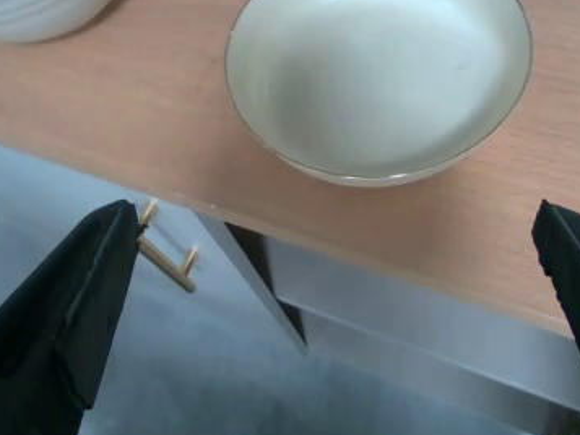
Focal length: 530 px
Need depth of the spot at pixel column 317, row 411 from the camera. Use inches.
37.2 inches
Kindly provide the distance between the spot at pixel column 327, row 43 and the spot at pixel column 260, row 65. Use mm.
43 millimetres
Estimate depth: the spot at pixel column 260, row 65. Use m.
0.290 metres
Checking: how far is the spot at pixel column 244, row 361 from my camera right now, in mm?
1001 millimetres
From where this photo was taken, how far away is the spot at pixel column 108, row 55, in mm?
328 millimetres
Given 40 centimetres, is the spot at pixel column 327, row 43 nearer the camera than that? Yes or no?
Yes
